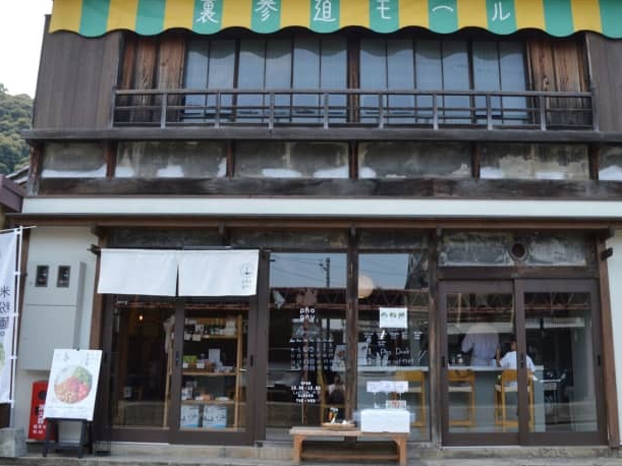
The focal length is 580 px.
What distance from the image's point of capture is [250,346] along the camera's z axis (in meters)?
9.46

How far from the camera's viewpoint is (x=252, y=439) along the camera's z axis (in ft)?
30.2

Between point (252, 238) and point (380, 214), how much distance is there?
2.18 m

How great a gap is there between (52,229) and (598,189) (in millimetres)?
9237

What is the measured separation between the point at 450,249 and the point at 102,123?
6.34m

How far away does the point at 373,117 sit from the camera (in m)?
10.2

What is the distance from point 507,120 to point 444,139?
1570mm

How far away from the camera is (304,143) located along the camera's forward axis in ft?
32.4

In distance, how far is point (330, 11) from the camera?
1009 cm

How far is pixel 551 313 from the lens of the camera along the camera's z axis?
9.43 meters

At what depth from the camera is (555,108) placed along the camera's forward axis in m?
9.97

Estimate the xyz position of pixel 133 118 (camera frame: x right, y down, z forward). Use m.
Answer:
(-3.17, -2.05, 10.45)

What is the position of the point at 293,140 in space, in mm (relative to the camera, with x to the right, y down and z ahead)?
(-290, -1569, 9797)

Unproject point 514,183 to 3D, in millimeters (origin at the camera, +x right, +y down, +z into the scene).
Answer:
(3438, -832, 9540)

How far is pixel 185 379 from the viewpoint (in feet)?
31.5

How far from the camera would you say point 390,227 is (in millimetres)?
9299

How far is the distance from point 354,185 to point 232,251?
230 cm

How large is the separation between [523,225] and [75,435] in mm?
7875
